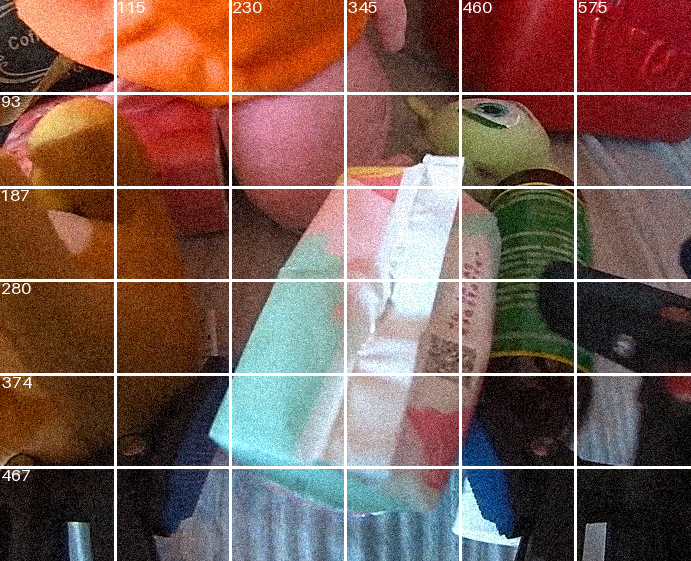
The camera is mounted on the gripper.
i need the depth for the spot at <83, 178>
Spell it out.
Nine centimetres
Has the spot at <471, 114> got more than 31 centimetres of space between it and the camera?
No
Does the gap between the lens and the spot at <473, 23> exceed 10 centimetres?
Yes
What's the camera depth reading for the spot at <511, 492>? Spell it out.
Six centimetres
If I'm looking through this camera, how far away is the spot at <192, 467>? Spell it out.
Eight centimetres
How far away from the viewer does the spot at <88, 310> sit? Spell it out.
Seven centimetres
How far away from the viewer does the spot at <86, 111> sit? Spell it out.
Nine centimetres
